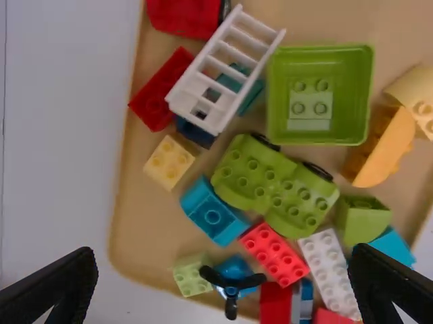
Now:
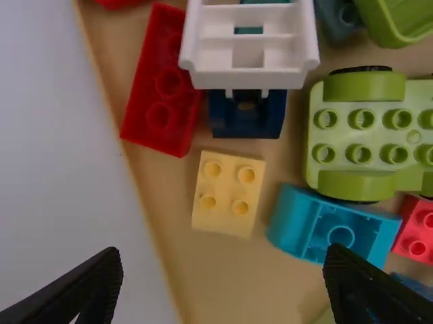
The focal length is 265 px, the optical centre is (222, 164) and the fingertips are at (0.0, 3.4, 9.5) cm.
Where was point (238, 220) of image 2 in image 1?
[167, 179]
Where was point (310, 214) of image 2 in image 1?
[203, 196]
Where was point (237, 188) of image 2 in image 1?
[174, 163]
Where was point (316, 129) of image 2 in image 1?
[228, 157]
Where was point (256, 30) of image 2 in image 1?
[216, 95]
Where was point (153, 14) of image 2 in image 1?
[176, 53]
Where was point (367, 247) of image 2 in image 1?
[222, 228]
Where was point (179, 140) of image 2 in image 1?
[157, 123]
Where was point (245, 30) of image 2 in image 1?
[212, 92]
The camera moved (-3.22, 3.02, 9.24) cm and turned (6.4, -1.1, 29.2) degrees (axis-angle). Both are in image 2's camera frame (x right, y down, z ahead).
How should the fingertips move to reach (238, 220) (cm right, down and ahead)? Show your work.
In image 1: (167, 179)
Lens distortion: small
Without the rotation = (167, 179) rotated by (-6.4, 1.1, -29.2) degrees = (193, 232)
Shift in x = 193 - 238 = -45 px
Pixels from centre = 193 - 222 = -29 px
Depth = (focal length * move right - pixels from centre * move ahead) / shift = (265 * (-3.22) - (-29) * 9.24) / (-45) = (-853.3 - (-267.96)) / (-45) = -585.34 / (-45) = 13.0 cm
Right of the camera = (x - centre x) * depth / focal length = (238 - 222) * 13.0 / 265 = 0.8 cm
Down from the camera = (y - centre y) * depth / focal length = (220 - 164) * 13.0 / 265 = 2.7 cm
From the fingertips = (right, down, depth) - fingertips = (0.8, 2.7, 13.0) - (0.0, 3.4, 9.5) = (0.8, -0.7, 3.5) cm
Would the fingertips close on that exact spot? no
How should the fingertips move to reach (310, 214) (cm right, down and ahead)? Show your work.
In image 1: (203, 196)
Lens distortion: small
Without the rotation = (203, 196) rotated by (-6.4, 1.1, -29.2) degrees = (233, 229)
Shift in x = 233 - 310 = -77 px
Pixels from centre = 233 - 222 = 11 px
Depth = (focal length * move right - pixels from centre * move ahead) / shift = (265 * (-3.22) - 11 * 9.24) / (-77) = (-853.3 - 101.64) / (-77) = -954.94 / (-77) = 12.4 cm
Right of the camera = (x - centre x) * depth / focal length = (310 - 222) * 12.4 / 265 = 4.1 cm
Down from the camera = (y - centre y) * depth / focal length = (214 - 164) * 12.4 / 265 = 2.3 cm
From the fingertips = (right, down, depth) - fingertips = (4.1, 2.3, 12.4) - (0.0, 3.4, 9.5) = (4.1, -1.1, 2.9) cm
Would the fingertips close on that exact spot? no
